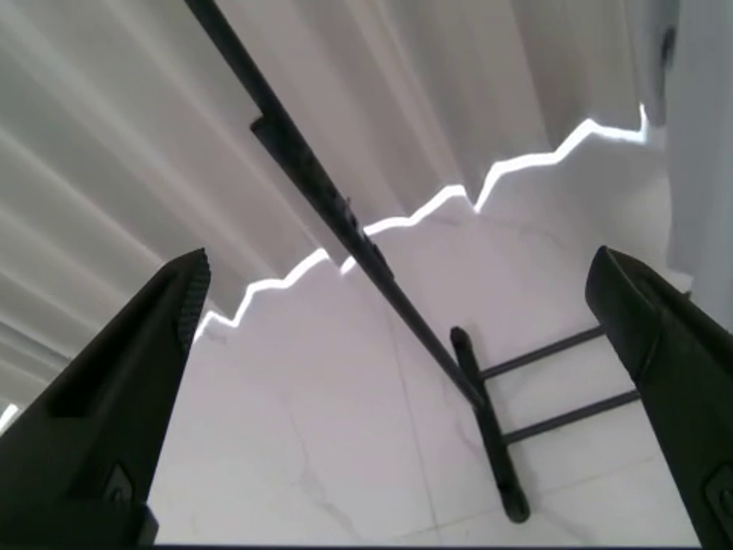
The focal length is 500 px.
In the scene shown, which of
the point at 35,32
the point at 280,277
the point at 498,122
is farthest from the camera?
the point at 280,277

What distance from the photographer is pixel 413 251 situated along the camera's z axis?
4.266 ft

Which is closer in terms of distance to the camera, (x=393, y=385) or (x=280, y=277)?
(x=393, y=385)

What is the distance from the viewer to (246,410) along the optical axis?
1220 millimetres

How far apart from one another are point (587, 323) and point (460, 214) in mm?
454

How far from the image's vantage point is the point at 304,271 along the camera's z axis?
1.444 metres

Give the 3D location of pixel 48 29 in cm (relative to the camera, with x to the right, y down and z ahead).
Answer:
(-59.6, -46.0, 91.3)

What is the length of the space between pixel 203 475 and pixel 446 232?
83.6cm

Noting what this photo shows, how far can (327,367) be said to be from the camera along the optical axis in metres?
1.188

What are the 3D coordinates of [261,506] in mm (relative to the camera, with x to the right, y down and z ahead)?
(-221, 490, 1043)

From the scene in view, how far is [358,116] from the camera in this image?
1.151 meters

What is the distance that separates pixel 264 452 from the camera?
1118mm

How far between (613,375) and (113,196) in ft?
3.754

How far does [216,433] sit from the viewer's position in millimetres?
1218

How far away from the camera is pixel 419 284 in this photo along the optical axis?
4.003 feet

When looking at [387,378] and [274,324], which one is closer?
[387,378]

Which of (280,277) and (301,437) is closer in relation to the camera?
(301,437)

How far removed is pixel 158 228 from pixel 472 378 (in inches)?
33.69

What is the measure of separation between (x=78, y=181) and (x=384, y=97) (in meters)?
0.727

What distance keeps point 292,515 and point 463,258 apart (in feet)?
2.245

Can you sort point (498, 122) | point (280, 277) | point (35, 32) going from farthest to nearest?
1. point (280, 277)
2. point (498, 122)
3. point (35, 32)

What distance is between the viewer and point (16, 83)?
966mm

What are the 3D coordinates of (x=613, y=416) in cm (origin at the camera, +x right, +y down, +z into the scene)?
(42.4, 24.3, 85.5)
